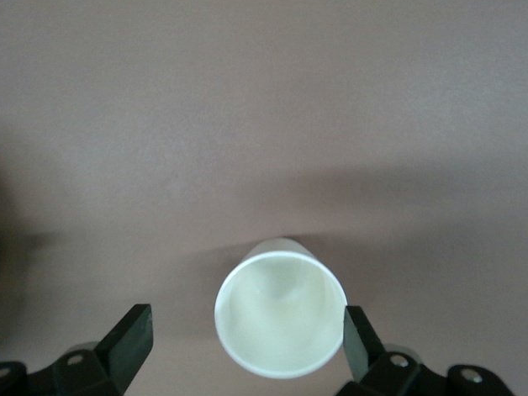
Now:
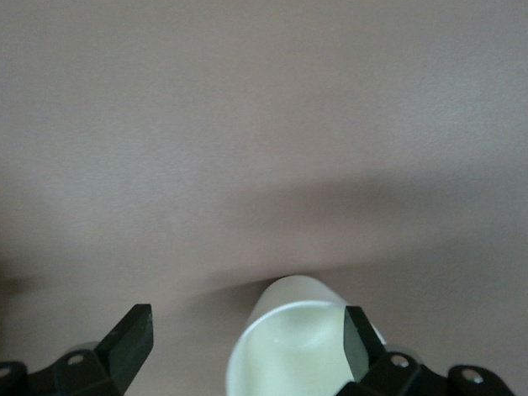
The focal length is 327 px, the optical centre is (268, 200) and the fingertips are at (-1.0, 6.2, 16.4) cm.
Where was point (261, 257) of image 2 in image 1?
[250, 222]
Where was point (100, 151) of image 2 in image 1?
[110, 124]
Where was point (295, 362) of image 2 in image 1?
[275, 312]
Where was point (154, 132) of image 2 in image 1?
[158, 109]
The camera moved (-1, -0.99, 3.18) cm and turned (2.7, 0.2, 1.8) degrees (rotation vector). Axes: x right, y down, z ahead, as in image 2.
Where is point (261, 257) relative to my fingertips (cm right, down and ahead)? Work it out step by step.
Match in image 1: (250, 222)
Lens distortion: small
Corrected for the turn = (250, 222) rotated by (-2.7, -0.2, -1.8) degrees = (250, 238)
Disparity in y = 238 - 257 = -19 px
Pixels from centre = 238 - 200 = 38 px
Depth = (focal length × move down - pixels from centre × move ahead) / disparity = (327 × (-0.99) - 38 × 3.18) / (-19) = (-323.73 - 120.84) / (-19) = -444.57 / (-19) = 23.4 cm
Right of the camera = (x - centre x) × depth / focal length = (261 - 268) × 23.4 / 327 = -0.5 cm
Down from the camera = (y - centre y) × depth / focal length = (257 - 200) × 23.4 / 327 = 4.1 cm
From the fingertips = (right, down, depth) - fingertips = (-0.5, 4.1, 23.4) - (-1.0, 6.2, 16.4) = (0.5, -2.1, 7.0) cm
Between the fingers? no
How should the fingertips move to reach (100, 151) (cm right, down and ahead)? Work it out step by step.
Match in image 1: (110, 124)
Lens distortion: small
Corrected for the turn = (110, 124) rotated by (-2.7, -0.2, -1.8) degrees = (108, 145)
Disparity in x = 108 - 100 = 8 px, too small to triangulate
Estimated depth ≈ 22.9 cm
Right of the camera = (x - centre x) × depth / focal length = (100 - 268) × 22.9 / 327 = -11.8 cm
Down from the camera = (y - centre y) × depth / focal length = (151 - 200) × 22.9 / 327 = -3.4 cm
From the fingertips = (right, down, depth) - fingertips = (-11.8, -3.4, 22.9) - (-1.0, 6.2, 16.4) = (-10.8, -9.6, 6.5) cm
Between the fingers? no
